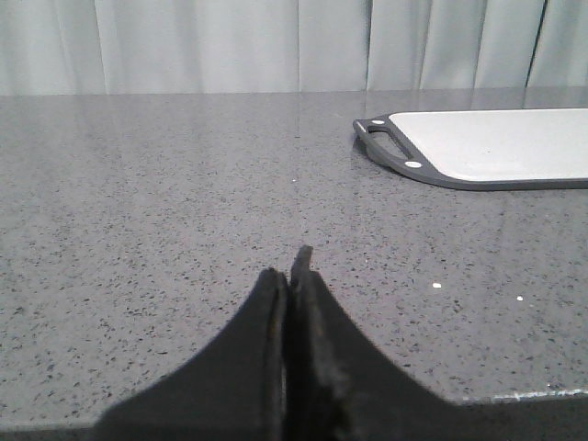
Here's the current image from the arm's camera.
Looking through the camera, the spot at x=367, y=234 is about 0.31 meters away.
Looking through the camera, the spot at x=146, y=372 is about 0.20 meters away.
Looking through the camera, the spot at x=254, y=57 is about 0.74 meters away.
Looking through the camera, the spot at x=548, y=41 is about 0.76 meters away.
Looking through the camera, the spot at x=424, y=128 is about 0.53 meters away.
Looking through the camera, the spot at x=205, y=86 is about 0.75 meters away.
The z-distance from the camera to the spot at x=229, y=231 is 0.32 meters.
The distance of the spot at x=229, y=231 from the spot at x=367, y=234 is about 0.10 meters.
